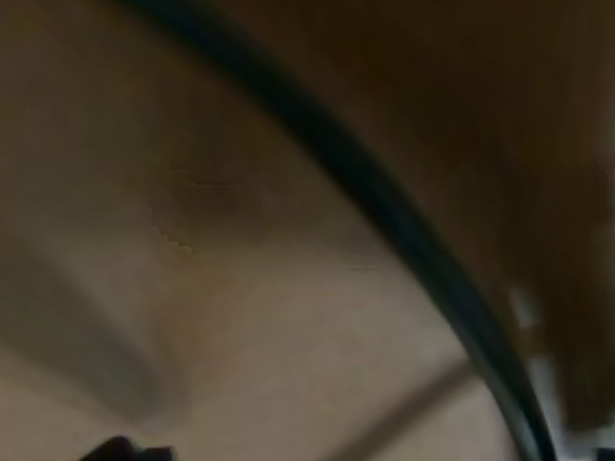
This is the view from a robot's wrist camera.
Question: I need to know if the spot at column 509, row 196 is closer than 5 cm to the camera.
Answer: Nope

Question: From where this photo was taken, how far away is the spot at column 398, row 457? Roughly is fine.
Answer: 10 cm

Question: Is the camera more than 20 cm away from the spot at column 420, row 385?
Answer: Nope

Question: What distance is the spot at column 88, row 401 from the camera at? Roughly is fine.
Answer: 10 cm

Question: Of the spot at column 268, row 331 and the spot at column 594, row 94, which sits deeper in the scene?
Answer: The spot at column 268, row 331

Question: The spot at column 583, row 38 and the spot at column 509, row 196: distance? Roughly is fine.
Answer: 2 cm

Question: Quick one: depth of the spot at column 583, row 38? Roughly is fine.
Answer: 6 cm

